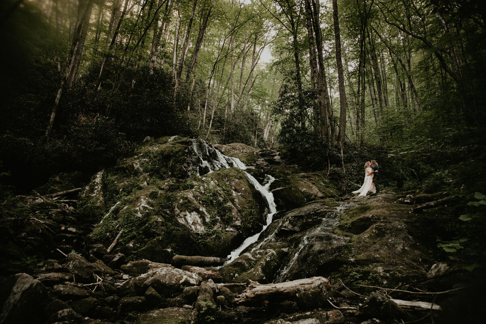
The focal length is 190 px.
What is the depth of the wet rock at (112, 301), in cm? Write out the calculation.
Edges: (104, 299), (120, 299)
Actual size ≈ 31.4 cm
Size in pixels = 120 - 104 = 16 px
Distance from the camera = focal length * actual size / size in pixels = 190 * 31.4 / 16 = 372.9 cm
